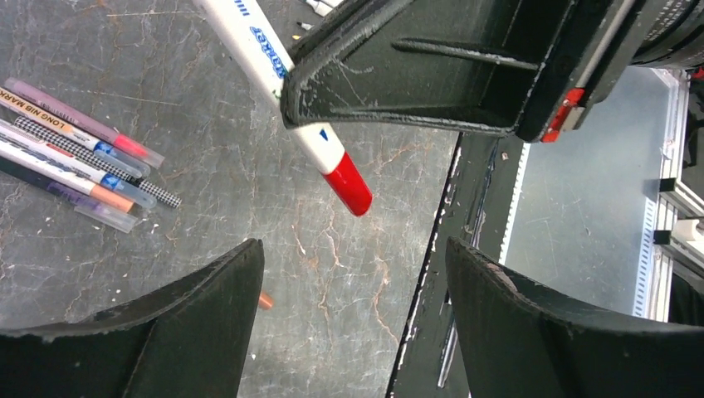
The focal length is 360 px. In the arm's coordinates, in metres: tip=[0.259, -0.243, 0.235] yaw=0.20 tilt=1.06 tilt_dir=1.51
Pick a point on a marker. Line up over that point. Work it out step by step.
Marker: pixel (27, 91)
Going straight down, the gripper lands at: (258, 245)
Gap right in the image ≈ -0.181 m
Gap up in the image ≈ 0.119 m
Image right, in the arm's axes = (cos(yaw), sin(yaw)) = (cos(0.20), sin(0.20)) = (0.980, 0.199)
Image up, in the arm's axes = (-sin(yaw), cos(yaw)) = (-0.199, 0.980)
Move = gap right · image right + gap up · image up = -0.181 · (0.980, 0.199) + 0.119 · (-0.199, 0.980) = (-0.201, 0.081) m
New position = tip + move = (0.259, -0.243) + (-0.201, 0.081) = (0.058, -0.162) m
Length of the move = √((-0.201)² + 0.081²) = 0.217 m
Already lined up (within 0.02 m)? 0.217 ≥ 0.02, so no
